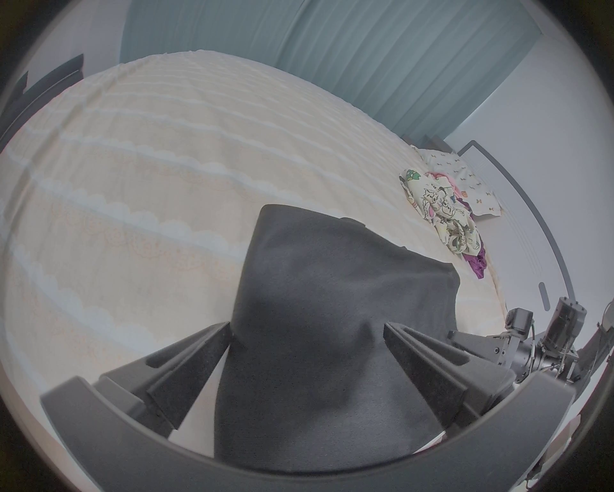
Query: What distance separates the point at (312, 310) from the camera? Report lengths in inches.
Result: 4.0
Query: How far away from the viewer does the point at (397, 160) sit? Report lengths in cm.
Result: 50.2
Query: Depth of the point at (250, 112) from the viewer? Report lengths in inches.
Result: 9.1
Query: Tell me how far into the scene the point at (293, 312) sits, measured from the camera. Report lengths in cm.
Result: 9.6
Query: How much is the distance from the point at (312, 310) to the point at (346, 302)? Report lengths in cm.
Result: 3.3
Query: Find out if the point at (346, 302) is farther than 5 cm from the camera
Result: yes
